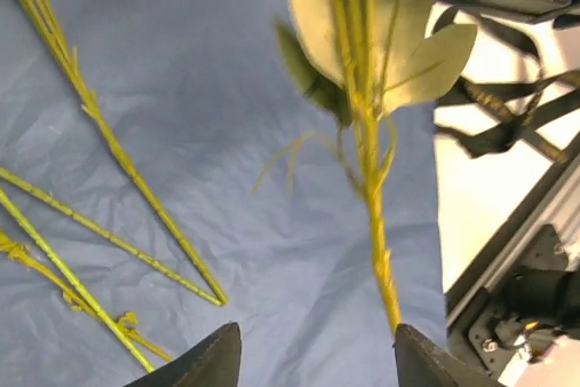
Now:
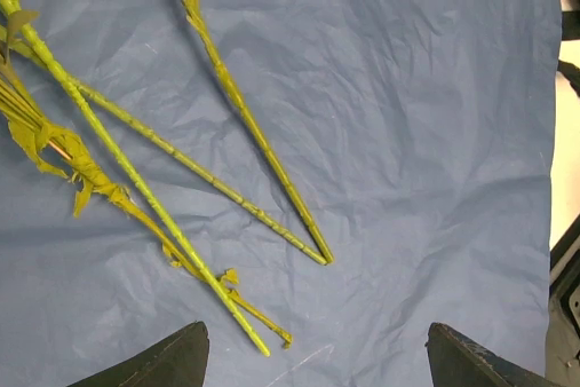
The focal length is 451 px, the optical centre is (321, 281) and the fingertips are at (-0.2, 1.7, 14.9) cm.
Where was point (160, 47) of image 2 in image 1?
[63, 128]
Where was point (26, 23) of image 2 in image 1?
out of view
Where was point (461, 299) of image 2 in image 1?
[356, 334]
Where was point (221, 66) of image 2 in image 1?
[114, 144]
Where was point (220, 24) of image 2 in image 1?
[118, 108]
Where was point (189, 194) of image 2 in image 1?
[89, 248]
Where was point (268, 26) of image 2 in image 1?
[162, 108]
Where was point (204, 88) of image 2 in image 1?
[103, 160]
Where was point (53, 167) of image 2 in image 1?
out of view
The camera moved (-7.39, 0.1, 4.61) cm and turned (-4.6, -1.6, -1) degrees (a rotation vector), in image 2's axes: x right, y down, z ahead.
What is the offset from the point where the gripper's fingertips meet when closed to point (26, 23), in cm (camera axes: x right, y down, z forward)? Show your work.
Same point in image 1: out of view, so can't triangulate
Depth by eye ≈ 19.9 cm
Right of the camera ≈ -13.2 cm
Down from the camera ≈ -11.6 cm
Offset = (right, down, depth) - fingertips = (-13.2, -11.6, 19.9) - (-0.2, 1.7, 14.9) = (-13.0, -13.3, 5.0) cm
Between the fingers? no
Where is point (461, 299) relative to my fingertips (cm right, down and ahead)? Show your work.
Same point in image 1: (356, 334)
Lens distortion: small
Without the rotation = (356, 334) rotated by (4.6, 1.6, 1) degrees = (368, 298)
Disparity in x = 368 - 461 = -93 px
Pixels from centre = 368 - 321 = 47 px
Depth = (focal length · move right - pixels from centre · move ahead) / disparity = (451 · (-7.39) - 47 · 4.61) / (-93) = (-3332.89 - 216.67) / (-93) = -3549.56 / (-93) = 38.2 cm
Right of the camera = (x - centre x) · depth / focal length = (461 - 321) · 38.2 / 451 = 11.9 cm
Down from the camera = (y - centre y) · depth / focal length = (299 - 281) · 38.2 / 451 = 1.5 cm
Offset = (right, down, depth) - fingertips = (11.9, 1.5, 38.2) - (-0.2, 1.7, 14.9) = (12.1, -0.2, 23.3) cm
Between the fingers? no
